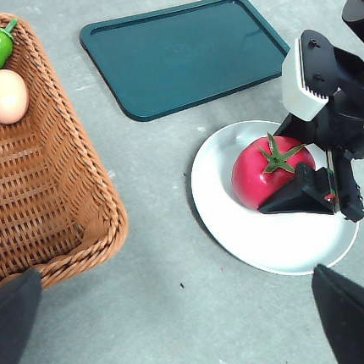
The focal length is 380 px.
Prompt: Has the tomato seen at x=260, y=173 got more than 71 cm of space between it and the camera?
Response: No

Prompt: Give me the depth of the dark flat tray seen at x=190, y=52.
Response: 52.1 cm

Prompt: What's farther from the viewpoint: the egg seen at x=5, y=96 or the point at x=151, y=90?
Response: The point at x=151, y=90

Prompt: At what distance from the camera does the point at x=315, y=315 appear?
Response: 37.3 cm

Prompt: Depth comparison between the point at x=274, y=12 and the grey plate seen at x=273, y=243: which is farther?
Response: The point at x=274, y=12

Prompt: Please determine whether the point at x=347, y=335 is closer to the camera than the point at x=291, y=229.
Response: Yes

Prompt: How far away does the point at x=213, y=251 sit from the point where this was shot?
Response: 38.6 cm

